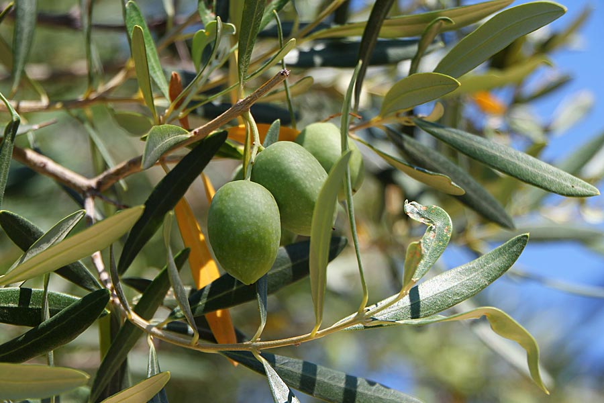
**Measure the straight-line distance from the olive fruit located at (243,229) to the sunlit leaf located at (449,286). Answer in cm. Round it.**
approximately 6 cm

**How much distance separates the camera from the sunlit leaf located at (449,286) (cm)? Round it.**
approximately 23 cm

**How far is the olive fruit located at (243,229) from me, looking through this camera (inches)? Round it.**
approximately 8 in

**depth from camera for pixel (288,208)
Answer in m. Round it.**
approximately 0.22 m

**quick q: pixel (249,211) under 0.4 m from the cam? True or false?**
true

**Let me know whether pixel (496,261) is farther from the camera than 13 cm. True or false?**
true

